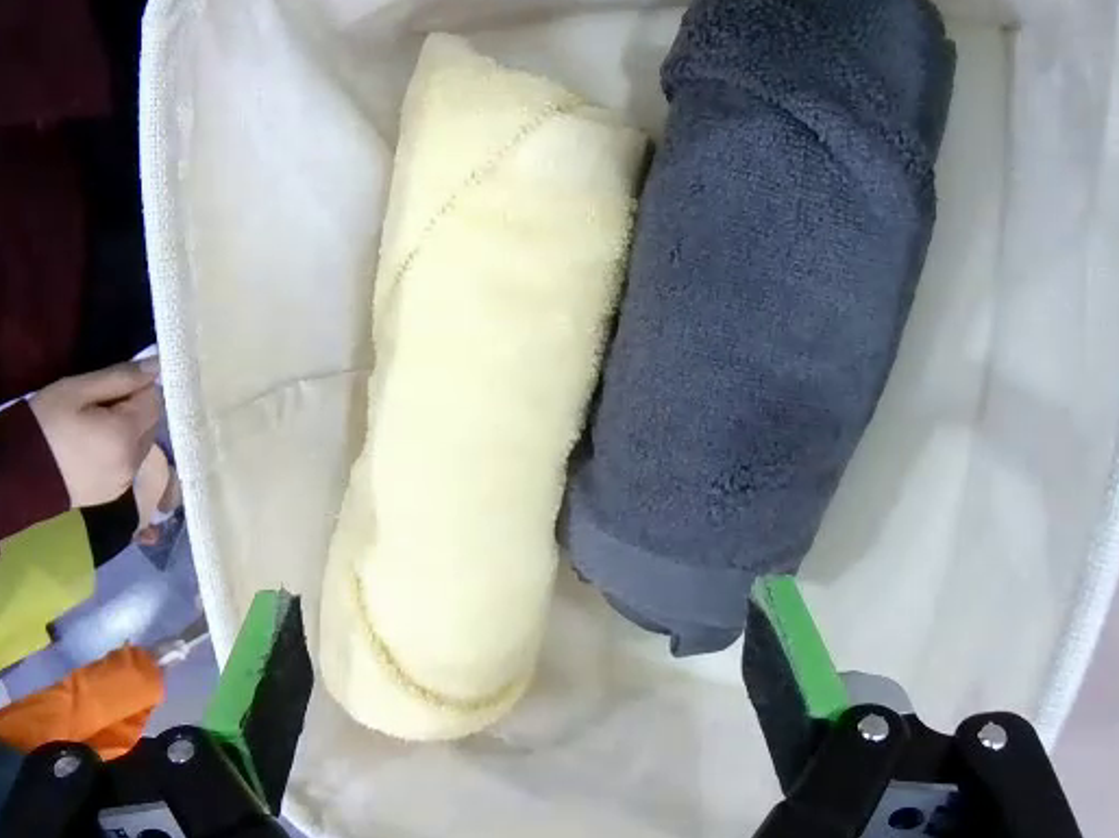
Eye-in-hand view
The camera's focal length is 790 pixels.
Question: Does the pale yellow towel at (462,375) fit in 2 inches of space side to side?
Answer: No

Question: Between the pale yellow towel at (462,375) and the dark grey towel at (767,286), what's the distance, in inches? No need to be exact.
Answer: About 3 inches apart.

Question: which is deeper the dark grey towel at (767,286) or the pale yellow towel at (462,375)
Answer: The pale yellow towel is farther.

